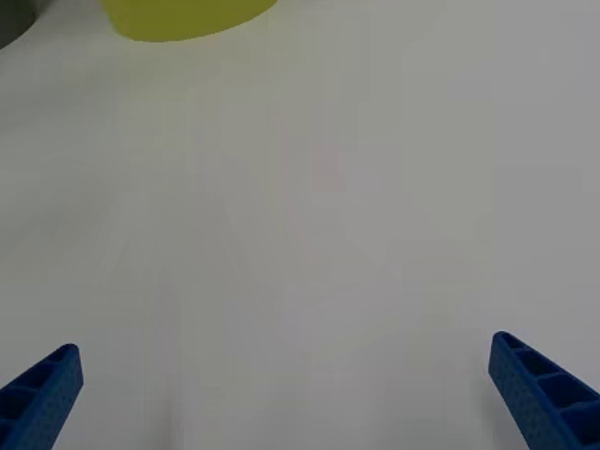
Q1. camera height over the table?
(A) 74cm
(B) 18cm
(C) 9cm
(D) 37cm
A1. B

